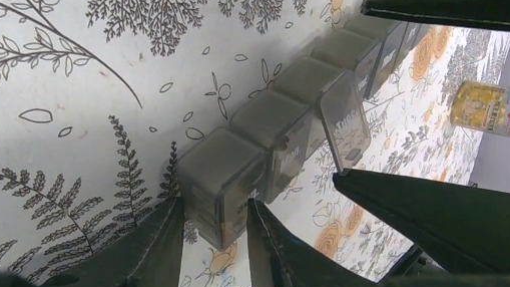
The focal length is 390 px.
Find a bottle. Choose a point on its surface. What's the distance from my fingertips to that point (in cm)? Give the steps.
Where the fingertips would meet: at (213, 207), depth ~ 14.9 cm
Bottle: at (491, 108), depth ~ 39.8 cm
Forward = object depth - fingertip depth = 39.8 - 14.9 = 24.9 cm
Right of the fingertips ~ 28.2 cm
Down from the fingertips ~ -7.0 cm
Straight-line distance = sqrt(forward**2 + right**2 + down**2) = sqrt(24.9**2 + 28.2**2 + (-7.0)**2) = 38.3 cm
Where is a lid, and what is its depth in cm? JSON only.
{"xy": [342, 113], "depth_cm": 17.3}
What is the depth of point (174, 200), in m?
0.140
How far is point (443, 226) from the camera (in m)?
0.139
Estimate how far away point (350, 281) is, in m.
0.074
